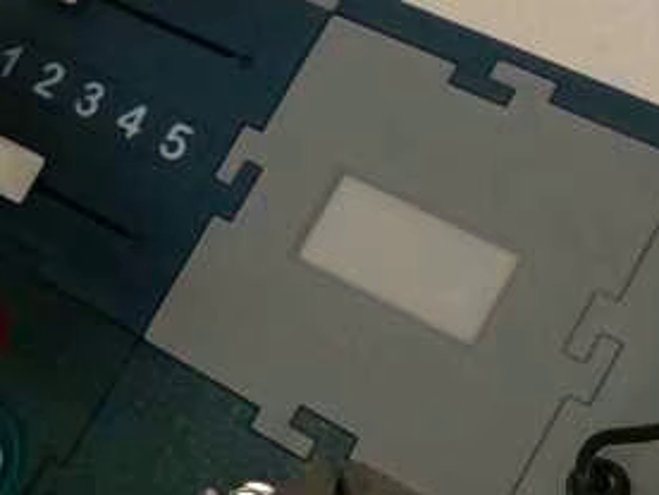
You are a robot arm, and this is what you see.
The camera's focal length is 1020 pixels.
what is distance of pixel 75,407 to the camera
It's 0.25 m away.

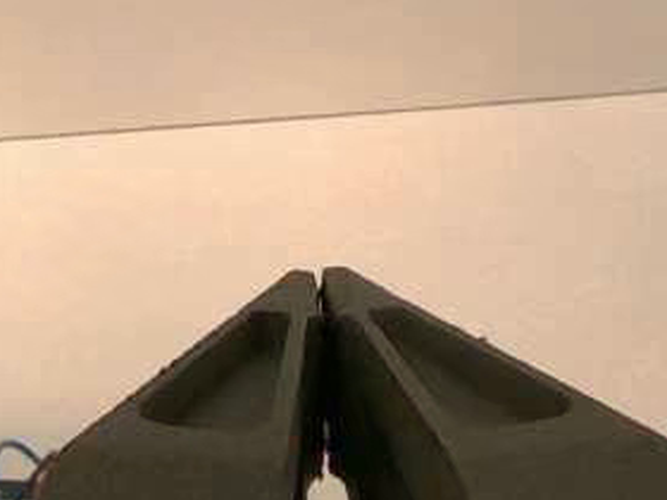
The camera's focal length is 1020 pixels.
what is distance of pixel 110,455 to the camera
It's 0.08 m away.

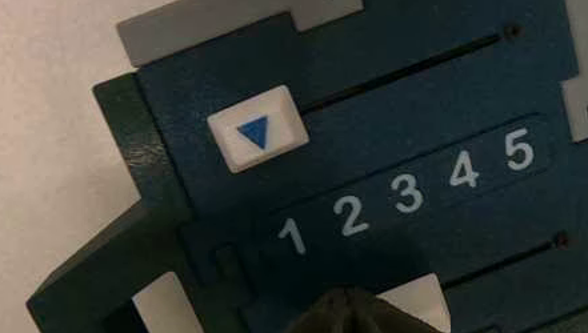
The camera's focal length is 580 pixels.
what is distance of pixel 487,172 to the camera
It's 0.14 m away.

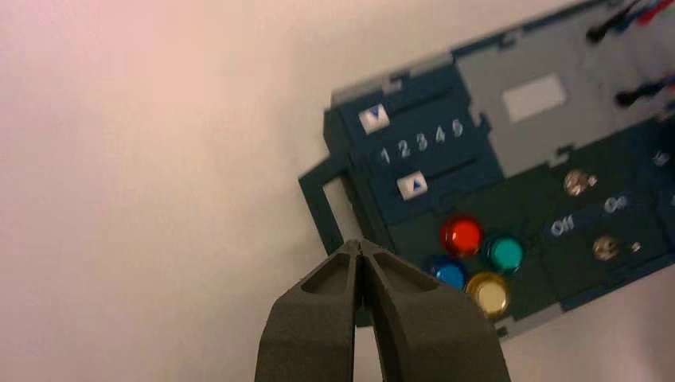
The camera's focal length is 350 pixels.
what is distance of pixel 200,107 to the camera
It's 0.34 m away.

